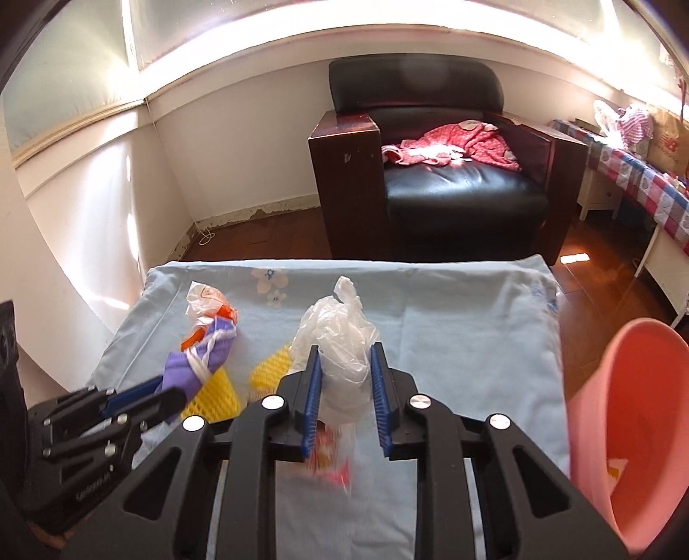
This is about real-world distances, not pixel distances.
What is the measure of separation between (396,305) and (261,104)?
4.268 ft

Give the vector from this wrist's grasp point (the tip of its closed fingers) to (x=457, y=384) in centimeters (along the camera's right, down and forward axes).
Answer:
(8.7, 4.2, 5.6)

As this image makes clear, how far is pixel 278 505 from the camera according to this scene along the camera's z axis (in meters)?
0.135

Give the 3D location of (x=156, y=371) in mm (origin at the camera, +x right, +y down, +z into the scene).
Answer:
(-212, 97, 230)

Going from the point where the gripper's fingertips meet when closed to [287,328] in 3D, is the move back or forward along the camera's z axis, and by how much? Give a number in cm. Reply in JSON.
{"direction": "forward", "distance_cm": 12.3}

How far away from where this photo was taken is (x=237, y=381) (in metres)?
0.215

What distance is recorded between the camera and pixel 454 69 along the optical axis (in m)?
0.812

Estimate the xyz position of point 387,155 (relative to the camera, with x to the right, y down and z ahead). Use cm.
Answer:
(14.9, -45.2, 85.1)

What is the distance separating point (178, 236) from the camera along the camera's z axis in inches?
53.46

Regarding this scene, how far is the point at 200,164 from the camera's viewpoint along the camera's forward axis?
125.7 centimetres

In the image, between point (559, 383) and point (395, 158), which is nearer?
point (559, 383)

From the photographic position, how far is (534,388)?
15.9 cm

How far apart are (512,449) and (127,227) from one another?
144.0 cm

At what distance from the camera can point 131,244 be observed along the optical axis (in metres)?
0.968

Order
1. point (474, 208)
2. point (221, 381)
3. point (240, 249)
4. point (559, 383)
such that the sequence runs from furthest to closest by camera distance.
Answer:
point (240, 249) → point (474, 208) → point (221, 381) → point (559, 383)

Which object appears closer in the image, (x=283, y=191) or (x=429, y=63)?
(x=429, y=63)

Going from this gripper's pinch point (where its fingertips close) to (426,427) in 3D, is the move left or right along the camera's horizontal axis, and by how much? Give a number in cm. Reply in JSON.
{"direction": "right", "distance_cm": 2.3}

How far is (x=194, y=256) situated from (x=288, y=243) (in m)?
0.588

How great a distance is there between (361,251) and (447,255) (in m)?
0.278

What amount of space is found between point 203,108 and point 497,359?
1.551 meters

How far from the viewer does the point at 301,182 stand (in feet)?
4.596

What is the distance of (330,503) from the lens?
134 millimetres

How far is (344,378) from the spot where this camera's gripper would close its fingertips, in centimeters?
2.0

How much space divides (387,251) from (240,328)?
2.052ft

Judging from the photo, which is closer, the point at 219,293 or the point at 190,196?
the point at 219,293

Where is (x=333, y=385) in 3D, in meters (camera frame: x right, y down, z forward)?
(-0.005, 0.045, 0.111)

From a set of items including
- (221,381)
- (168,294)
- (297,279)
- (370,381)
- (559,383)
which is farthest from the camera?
(168,294)
